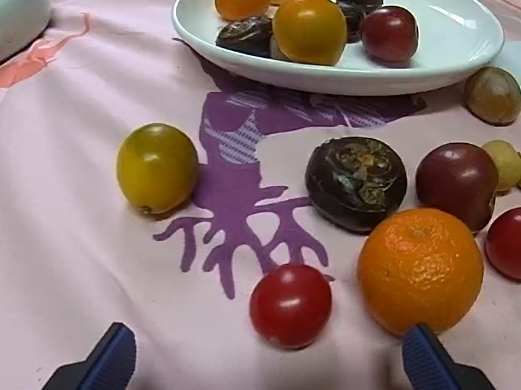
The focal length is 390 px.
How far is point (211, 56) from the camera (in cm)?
21.3
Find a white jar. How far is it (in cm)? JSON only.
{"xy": [4, 7], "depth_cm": 27.9}
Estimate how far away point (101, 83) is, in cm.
25.2
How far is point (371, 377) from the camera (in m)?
0.13
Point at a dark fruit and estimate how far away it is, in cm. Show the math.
Pixel: (357, 182)
Opposite edges: (308, 161), (401, 202)
Size in pixels = sqrt((401 - 308)**2 + (202 - 161)**2) = 102 px
Actual size ~ 4.3 cm
Depth = focal length * actual size / size in pixels = 390 * 4.3 / 102 = 16.4 cm
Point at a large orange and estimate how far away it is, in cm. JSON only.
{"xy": [421, 263], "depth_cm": 11.9}
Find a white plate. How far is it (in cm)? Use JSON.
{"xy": [460, 33], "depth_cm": 26.8}
